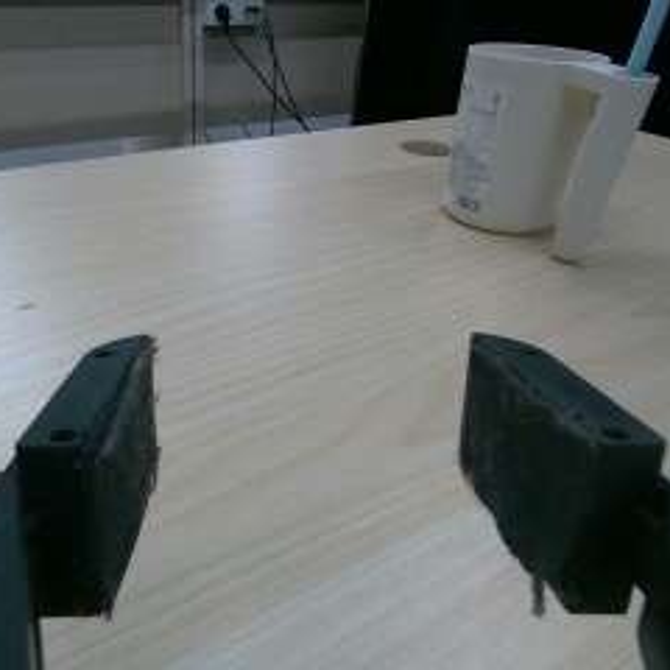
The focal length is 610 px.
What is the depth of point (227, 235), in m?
0.347
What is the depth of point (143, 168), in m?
0.442
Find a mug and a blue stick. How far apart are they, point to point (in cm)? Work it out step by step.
Mug: at (551, 104), depth ≈ 31.6 cm
Blue stick: at (635, 62), depth ≈ 28.7 cm
Offset across the image ≈ 2.8 cm
Depth offset = 31.6 - 28.7 = 2.9 cm
Distance = √(offset across the image² + depth offset²) = √(2.8² + 2.9²) = 4.0 cm
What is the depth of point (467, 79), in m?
0.340
